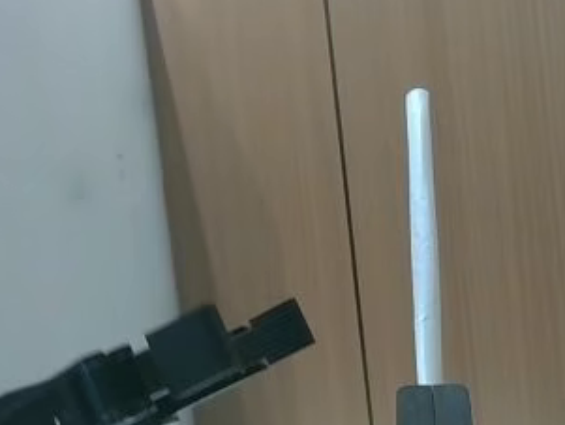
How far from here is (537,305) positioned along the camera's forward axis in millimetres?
495

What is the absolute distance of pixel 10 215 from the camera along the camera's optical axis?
83.2 cm

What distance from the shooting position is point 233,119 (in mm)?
790

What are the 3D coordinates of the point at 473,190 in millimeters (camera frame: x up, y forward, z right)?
(16, 531, 141)

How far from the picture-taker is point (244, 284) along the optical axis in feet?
2.688

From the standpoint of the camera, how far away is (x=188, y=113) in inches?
34.05

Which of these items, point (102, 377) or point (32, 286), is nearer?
point (102, 377)

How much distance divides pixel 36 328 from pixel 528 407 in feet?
1.830

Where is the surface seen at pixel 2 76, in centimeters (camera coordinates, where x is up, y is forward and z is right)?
(14.3, 82.5, -29.1)

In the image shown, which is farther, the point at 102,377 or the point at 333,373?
the point at 333,373

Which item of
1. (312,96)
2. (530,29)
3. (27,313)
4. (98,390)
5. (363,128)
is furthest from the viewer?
(27,313)

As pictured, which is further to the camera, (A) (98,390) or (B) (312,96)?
(B) (312,96)

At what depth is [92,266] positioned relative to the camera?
0.885m

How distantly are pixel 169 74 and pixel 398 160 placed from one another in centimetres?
38.9

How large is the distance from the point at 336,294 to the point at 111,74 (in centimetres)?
40.0

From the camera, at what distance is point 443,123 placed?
21.47 inches

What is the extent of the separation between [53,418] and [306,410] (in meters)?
0.584

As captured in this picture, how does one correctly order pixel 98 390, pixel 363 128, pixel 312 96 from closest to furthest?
pixel 98 390 < pixel 363 128 < pixel 312 96

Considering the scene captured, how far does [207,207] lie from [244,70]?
0.180 metres

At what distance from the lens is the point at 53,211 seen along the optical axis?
858mm

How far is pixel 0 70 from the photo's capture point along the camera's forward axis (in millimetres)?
824

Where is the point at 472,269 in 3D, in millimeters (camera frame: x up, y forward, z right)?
(-43, 542, 143)

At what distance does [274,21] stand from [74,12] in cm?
28.0
